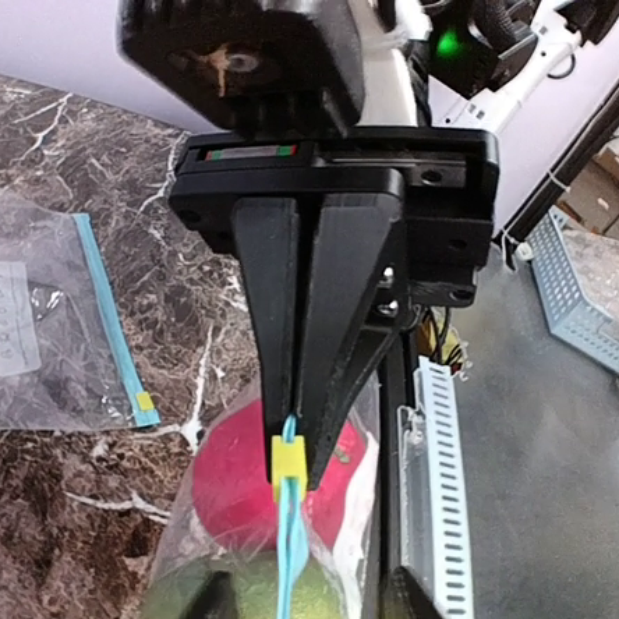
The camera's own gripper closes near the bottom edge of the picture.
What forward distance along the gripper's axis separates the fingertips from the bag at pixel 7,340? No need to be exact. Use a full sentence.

Along where the gripper points, the separation between its tips and the bag at pixel 7,340 is 0.21 meters.

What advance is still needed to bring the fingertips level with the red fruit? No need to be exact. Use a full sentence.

Only counting the approach direction, the red fruit is forward of the fingertip plane by 0.07 meters.

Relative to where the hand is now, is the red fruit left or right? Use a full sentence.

For alignment with the red fruit, the direction of travel is left.

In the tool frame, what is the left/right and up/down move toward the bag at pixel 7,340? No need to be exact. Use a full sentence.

The alignment correction needed for the bag at pixel 7,340 in the gripper's frame is 0.22 meters to the left and 0.04 meters down.

